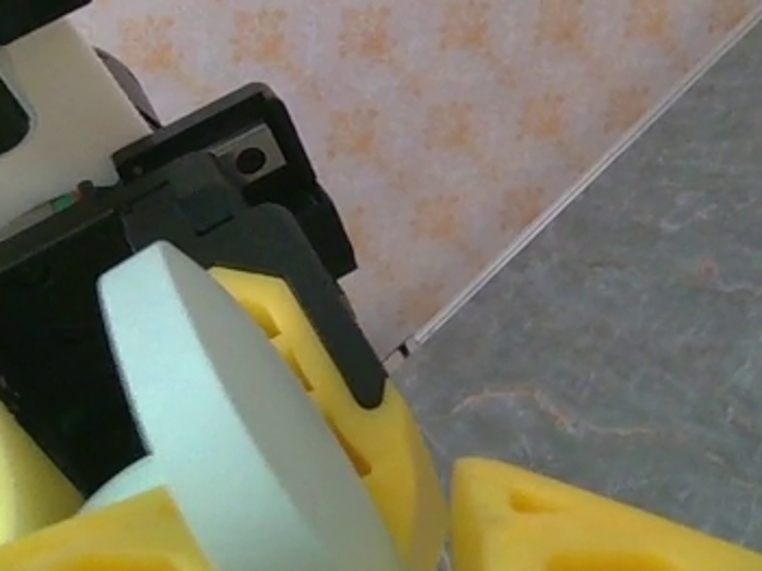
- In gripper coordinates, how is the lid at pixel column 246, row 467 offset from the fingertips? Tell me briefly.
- Should be 0.010 metres left, 0.022 metres up and 0.017 metres back.
